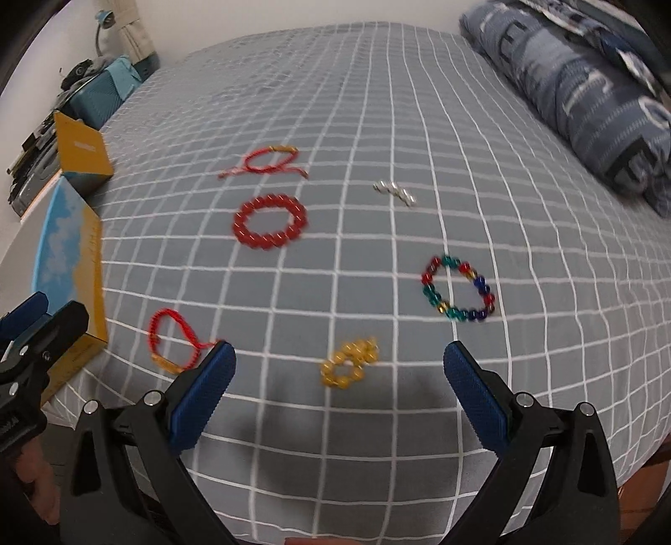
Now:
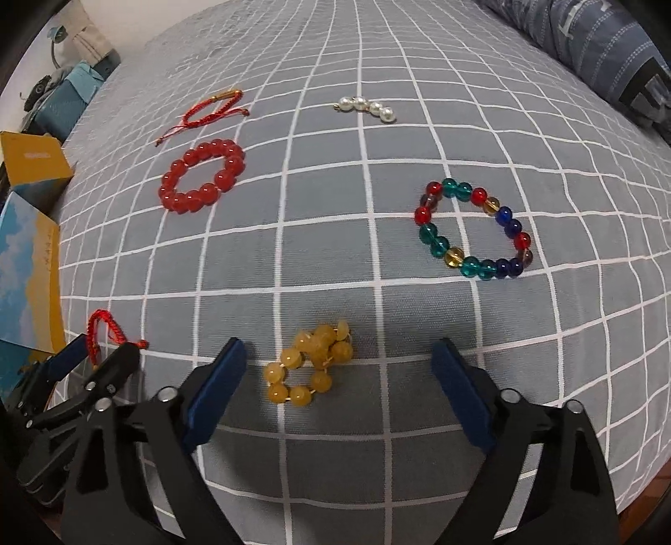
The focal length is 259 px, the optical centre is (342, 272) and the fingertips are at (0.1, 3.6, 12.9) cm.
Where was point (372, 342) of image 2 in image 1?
[389, 352]
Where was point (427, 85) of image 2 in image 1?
[442, 174]
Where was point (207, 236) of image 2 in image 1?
[280, 271]
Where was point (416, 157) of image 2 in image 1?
[427, 236]
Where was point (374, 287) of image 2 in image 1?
[393, 319]
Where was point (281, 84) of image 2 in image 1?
[330, 151]
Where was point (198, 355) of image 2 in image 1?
[269, 353]
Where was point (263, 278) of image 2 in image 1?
[323, 306]
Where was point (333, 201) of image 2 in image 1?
[371, 262]
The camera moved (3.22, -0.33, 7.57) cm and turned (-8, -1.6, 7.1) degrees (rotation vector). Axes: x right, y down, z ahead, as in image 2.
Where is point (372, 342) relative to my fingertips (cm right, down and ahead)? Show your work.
In image 1: (389, 352)
Lens distortion: small
Without the rotation = (389, 352) rotated by (8, 1.6, -7.1) degrees = (402, 308)
Parallax in y = 308 - 342 = -34 px
Pixels from centre = 308 - 272 = 36 px
Depth = (focal length × move down - pixels from centre × move ahead) / parallax = (259 × (-0.33) - 36 × 7.57) / (-34) = (-85.47 - 272.52) / (-34) = -357.99 / (-34) = 10.5 cm
Right of the camera = (x - centre x) × depth / focal length = (372 - 342) × 10.5 / 259 = 1.2 cm
Down from the camera = (y - centre y) × depth / focal length = (342 - 272) × 10.5 / 259 = 2.8 cm
From the fingertips = (right, down, depth) - fingertips = (1.2, 2.8, 10.5) - (0.1, 3.6, 12.9) = (1.1, -0.8, -2.4) cm
Is that point where the fingertips would close? maybe
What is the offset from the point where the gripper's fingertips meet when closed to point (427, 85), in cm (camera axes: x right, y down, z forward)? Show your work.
In image 1: (442, 174)
Lens distortion: too large to triangulate
Depth by eye ≈ 17.2 cm
Right of the camera ≈ 7.4 cm
Down from the camera ≈ -16.2 cm
From the fingertips = (right, down, depth) - fingertips = (7.4, -16.2, 17.2) - (0.1, 3.6, 12.9) = (7.3, -19.8, 4.3) cm
Is that point where the fingertips would close? no
